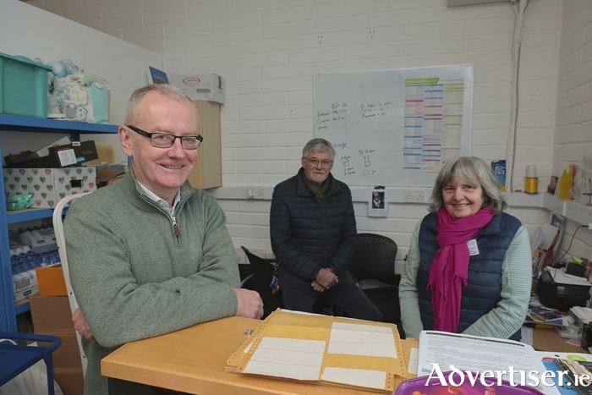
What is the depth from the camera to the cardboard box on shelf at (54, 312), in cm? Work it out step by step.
Edge pixels: (31, 314), (71, 314)
True size across the view ≈ 21.3 cm
Size in the image = 71 - 31 = 40 px
Focal length ≈ 380 px
Distance = focal length × true size / size in the image = 380 × 21.3 / 40 = 202.3 cm
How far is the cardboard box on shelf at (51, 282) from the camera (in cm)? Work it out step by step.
Edge pixels: (49, 266), (54, 296)
True size across the view ≈ 15.8 cm
Size in the image = √((54 - 49)² + (296 - 266)²) = 30 px
Distance = focal length × true size / size in the image = 380 × 15.8 / 30 = 200.1 cm
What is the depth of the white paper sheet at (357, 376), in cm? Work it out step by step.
Edge pixels: (321, 374), (385, 381)
True size across the view ≈ 13.0 cm
Size in the image = √((385 - 321)² + (381 - 374)²) = 64 px
Distance = focal length × true size / size in the image = 380 × 13.0 / 64 = 77.2 cm
